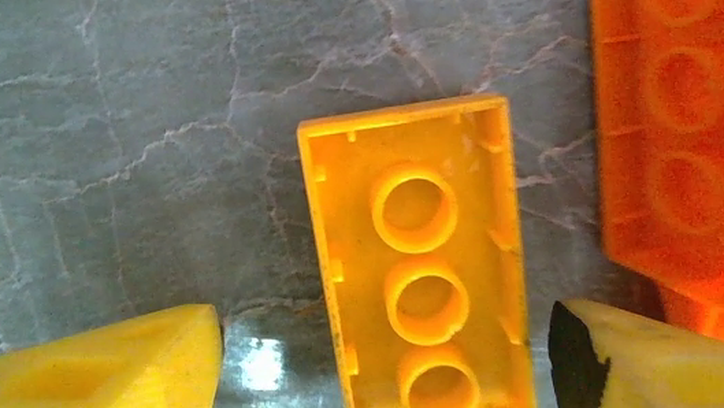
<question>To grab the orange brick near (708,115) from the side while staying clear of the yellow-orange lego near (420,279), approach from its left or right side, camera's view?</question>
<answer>Right</answer>
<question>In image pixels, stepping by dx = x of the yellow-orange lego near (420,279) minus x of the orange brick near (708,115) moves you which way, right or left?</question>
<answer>Left</answer>
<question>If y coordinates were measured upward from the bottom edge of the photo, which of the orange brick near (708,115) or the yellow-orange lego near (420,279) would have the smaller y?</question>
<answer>The yellow-orange lego</answer>
